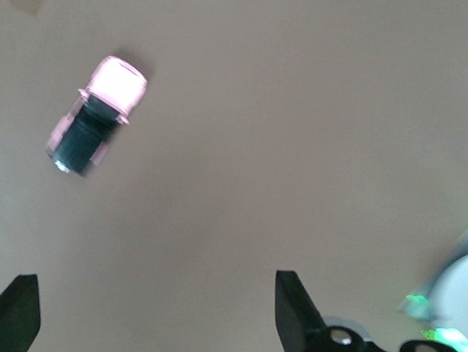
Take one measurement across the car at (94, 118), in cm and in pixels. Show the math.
Real size ≈ 13.6 cm
Edge pixels: (58, 168), (132, 66)
Size in pixels = √((132 − 58)² + (168 − 66)²) = 126 px
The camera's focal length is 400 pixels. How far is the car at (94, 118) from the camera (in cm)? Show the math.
Distance = focal length × real size / size in pixels = 400 × 13.6 / 126 = 43.2 cm
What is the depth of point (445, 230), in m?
0.542
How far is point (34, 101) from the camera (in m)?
0.444
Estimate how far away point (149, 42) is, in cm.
43.9
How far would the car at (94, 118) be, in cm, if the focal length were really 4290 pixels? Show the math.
Distance = focal length × real size / size in pixels = 4290 × 13.6 / 126 = 463.0 cm
